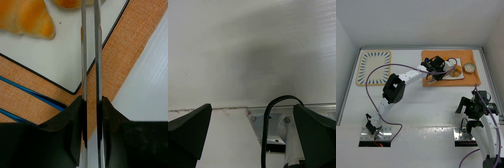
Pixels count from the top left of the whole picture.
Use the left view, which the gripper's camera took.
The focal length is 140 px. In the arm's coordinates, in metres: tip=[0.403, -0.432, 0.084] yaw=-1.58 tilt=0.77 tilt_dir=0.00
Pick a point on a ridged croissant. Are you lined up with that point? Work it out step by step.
Ridged croissant: pixel (19, 14)
Going straight down, the gripper lands at: (94, 91)
Gap right in the picture ≈ -0.077 m
Gap up in the picture ≈ 0.090 m
Picture right, in the arm's axes = (cos(yaw), sin(yaw)) = (cos(-1.58), sin(-1.58)) = (-0.009, -1.000)
Picture up, in the arm's axes = (-sin(yaw), cos(yaw)) = (1.000, -0.009)
Move = gap right * picture right + gap up * picture up = -0.077 * (-0.009, -1.000) + 0.090 * (1.000, -0.009) = (0.091, 0.076) m
Goal = tip + move = (0.403, -0.432) + (0.091, 0.076) = (0.494, -0.356) m
Length of the move = sqrt(0.091^2 + 0.076^2) = 0.119 m
Lined up (within 0.02 m)? 0.119 >= 0.02, so no
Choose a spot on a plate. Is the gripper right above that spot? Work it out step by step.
Plate: pixel (55, 57)
Going straight down, the gripper lands at: (94, 91)
Gap right in the picture ≈ -0.048 m
Gap up in the picture ≈ 0.048 m
Picture right, in the arm's axes = (cos(yaw), sin(yaw)) = (cos(-1.58), sin(-1.58)) = (-0.009, -1.000)
Picture up, in the arm's axes = (-sin(yaw), cos(yaw)) = (1.000, -0.009)
Move = gap right * picture right + gap up * picture up = -0.048 * (-0.009, -1.000) + 0.048 * (1.000, -0.009) = (0.048, 0.048) m
Goal = tip + move = (0.403, -0.432) + (0.048, 0.048) = (0.451, -0.384) m
Length of the move = sqrt(0.048^2 + 0.048^2) = 0.068 m
Lined up (within 0.02 m)? 0.068 >= 0.02, so no
